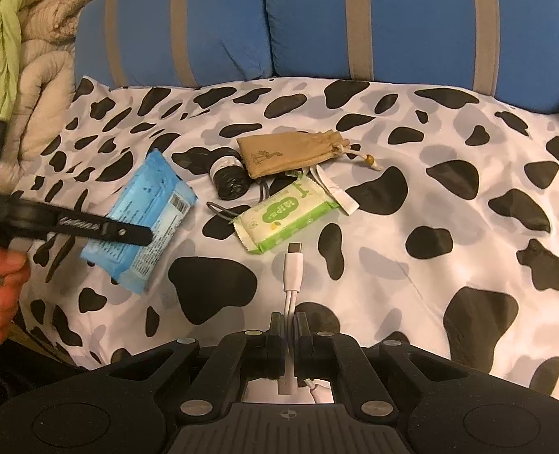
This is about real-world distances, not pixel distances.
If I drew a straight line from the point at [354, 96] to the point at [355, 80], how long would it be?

5.2 centimetres

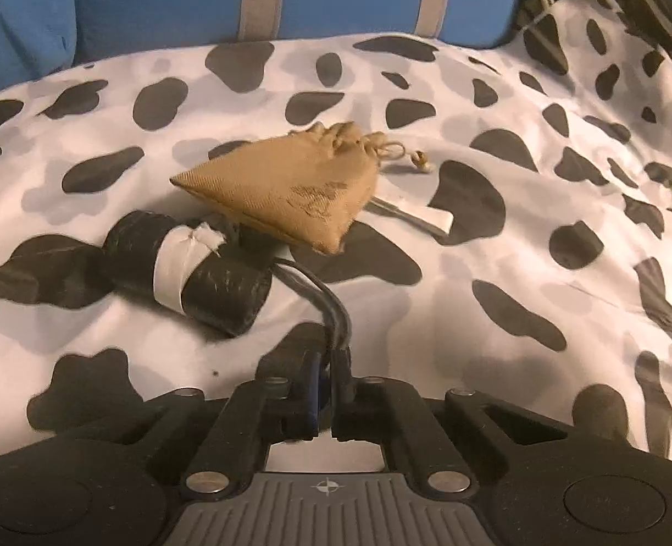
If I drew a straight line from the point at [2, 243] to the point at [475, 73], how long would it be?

45.8 centimetres

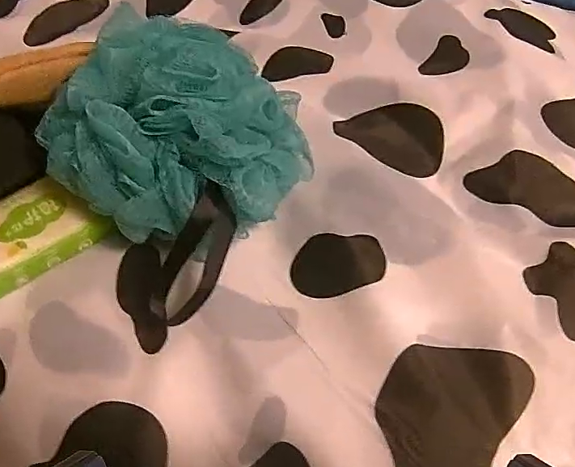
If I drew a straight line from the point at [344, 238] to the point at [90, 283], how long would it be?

13.1 centimetres

